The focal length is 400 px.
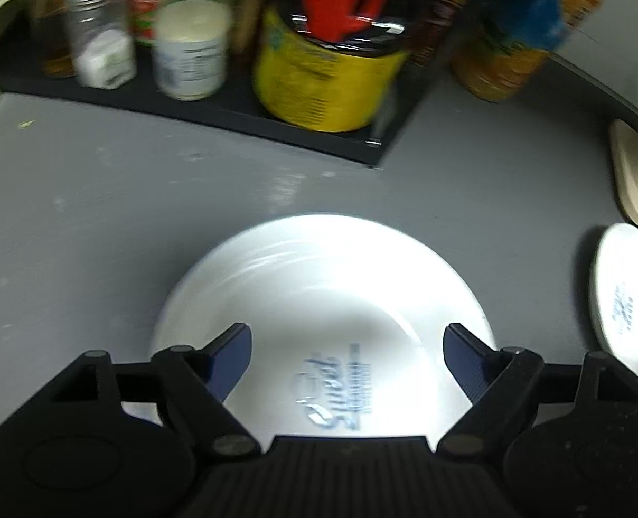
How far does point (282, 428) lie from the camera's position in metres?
0.22

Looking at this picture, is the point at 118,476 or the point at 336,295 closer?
the point at 118,476

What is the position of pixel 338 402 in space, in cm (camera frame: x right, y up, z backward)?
(1.1, -8.9, -23.3)

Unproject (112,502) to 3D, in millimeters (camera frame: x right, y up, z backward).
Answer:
(-31, -36, -44)

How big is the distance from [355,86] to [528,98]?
287 millimetres

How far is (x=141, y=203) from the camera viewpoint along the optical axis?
0.814 ft

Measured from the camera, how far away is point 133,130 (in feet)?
0.86

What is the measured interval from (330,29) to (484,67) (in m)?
0.21

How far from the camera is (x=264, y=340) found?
23.1 cm

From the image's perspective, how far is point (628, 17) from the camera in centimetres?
27.6

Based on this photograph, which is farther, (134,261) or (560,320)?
(560,320)

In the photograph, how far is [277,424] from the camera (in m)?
0.22

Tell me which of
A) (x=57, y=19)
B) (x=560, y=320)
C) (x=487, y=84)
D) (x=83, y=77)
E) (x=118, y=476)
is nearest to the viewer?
(x=118, y=476)

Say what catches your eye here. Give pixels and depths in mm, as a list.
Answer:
- big plate (321, 307): 244 mm
- grey counter (89, 212): 237 mm

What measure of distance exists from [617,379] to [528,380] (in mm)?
25

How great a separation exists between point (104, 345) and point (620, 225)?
45.8 centimetres

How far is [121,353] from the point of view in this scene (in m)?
0.22

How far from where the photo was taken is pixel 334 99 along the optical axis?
0.764ft
